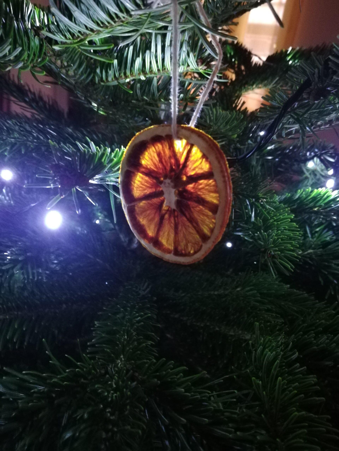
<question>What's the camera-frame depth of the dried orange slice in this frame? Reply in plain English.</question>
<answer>Somewhere near 18.5 centimetres.</answer>
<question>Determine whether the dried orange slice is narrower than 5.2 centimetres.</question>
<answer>no</answer>
